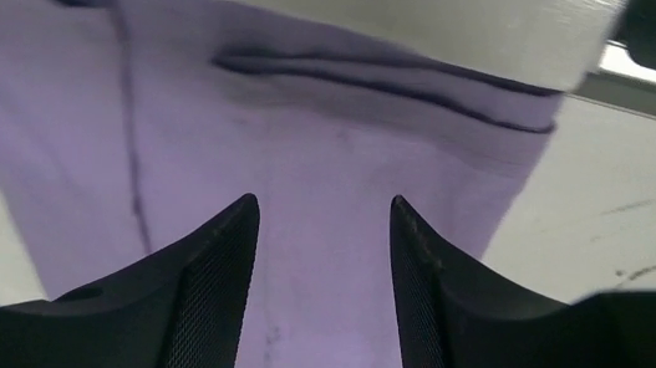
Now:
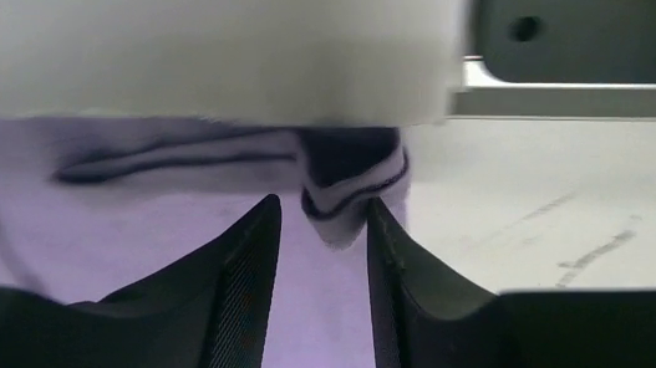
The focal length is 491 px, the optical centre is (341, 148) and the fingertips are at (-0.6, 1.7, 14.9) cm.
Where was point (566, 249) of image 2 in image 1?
[628, 257]
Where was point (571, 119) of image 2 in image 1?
out of view
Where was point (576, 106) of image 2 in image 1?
out of view
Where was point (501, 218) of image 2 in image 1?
[578, 208]
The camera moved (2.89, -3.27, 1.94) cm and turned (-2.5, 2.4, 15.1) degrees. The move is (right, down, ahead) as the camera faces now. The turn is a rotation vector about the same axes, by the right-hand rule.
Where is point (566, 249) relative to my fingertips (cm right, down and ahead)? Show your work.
Match in image 1: (628, 257)
Lens distortion: small
Without the rotation = (628, 257) rotated by (2.5, -2.4, -15.1) degrees = (615, 159)
Disparity in y = 159 − 249 = -90 px
Pixels from centre = 159 − 148 = 11 px
Depth = (focal length × move down − pixels from centre × move ahead) / disparity = (491 × (-3.27) − 11 × 1.94) / (-90) = (-1605.57 − 21.34) / (-90) = -1626.91 / (-90) = 18.1 cm
Right of the camera = (x − centre x) × depth / focal length = (566 − 341) × 18.1 / 491 = 8.3 cm
Down from the camera = (y − centre y) × depth / focal length = (249 − 148) × 18.1 / 491 = 3.7 cm
From the fingertips = (right, down, depth) − fingertips = (8.3, 3.7, 18.1) − (-0.6, 1.7, 14.9) = (8.9, 2.0, 3.2) cm
Is that point where the fingertips would close? no
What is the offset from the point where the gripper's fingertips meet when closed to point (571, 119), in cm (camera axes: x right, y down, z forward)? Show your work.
Match in image 1: out of view, so can't triangulate
Depth ≈ 13.7 cm
Right of the camera = (x − centre x) × depth / focal length = (571 − 341) × 13.7 / 491 = 6.4 cm
Down from the camera = (y − centre y) × depth / focal length = (119 − 148) × 13.7 / 491 = -0.8 cm
From the fingertips = (right, down, depth) − fingertips = (6.4, -0.8, 13.7) − (-0.6, 1.7, 14.9) = (7.0, -2.5, -1.2) cm
Is that point where the fingertips would close? no
